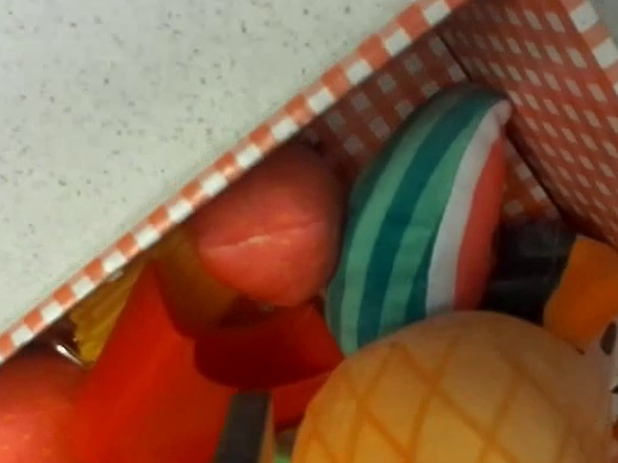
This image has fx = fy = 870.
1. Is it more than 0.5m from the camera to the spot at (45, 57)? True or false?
false
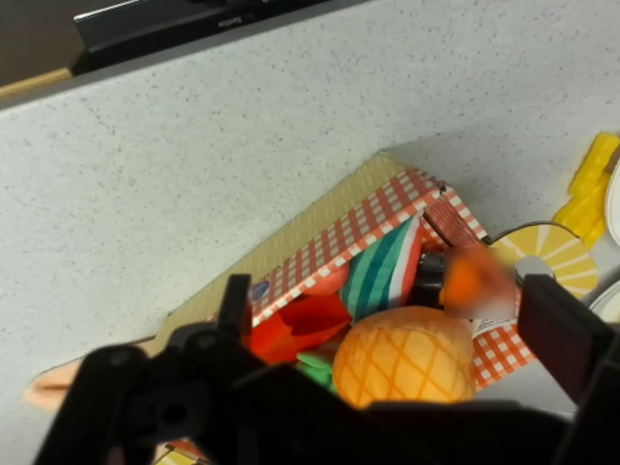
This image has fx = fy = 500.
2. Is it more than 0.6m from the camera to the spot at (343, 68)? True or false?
false
